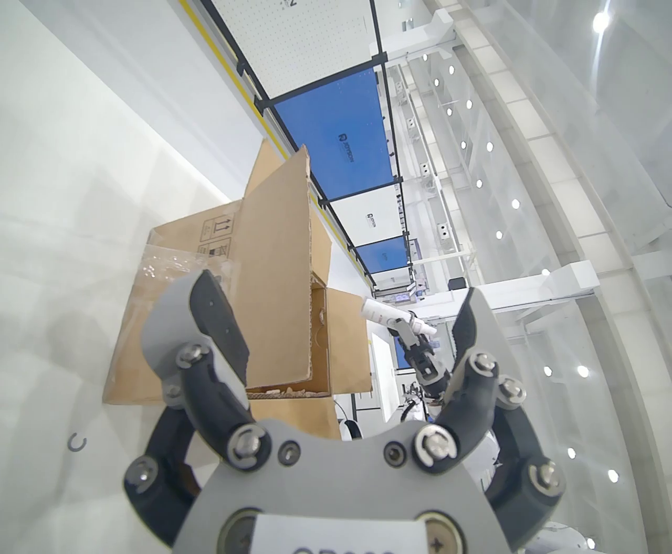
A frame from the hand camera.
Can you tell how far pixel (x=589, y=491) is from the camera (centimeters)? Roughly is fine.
433 cm or so.
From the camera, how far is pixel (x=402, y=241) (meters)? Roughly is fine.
It's 4.37 m away.
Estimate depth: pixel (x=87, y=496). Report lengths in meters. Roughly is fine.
About 0.22 m.
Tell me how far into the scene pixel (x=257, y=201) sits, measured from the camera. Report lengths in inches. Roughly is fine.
The camera is 10 in from pixel (x=257, y=201).
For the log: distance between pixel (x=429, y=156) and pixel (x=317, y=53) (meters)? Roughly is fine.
Looks like 5.45 m.
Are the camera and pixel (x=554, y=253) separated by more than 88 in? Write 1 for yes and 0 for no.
1
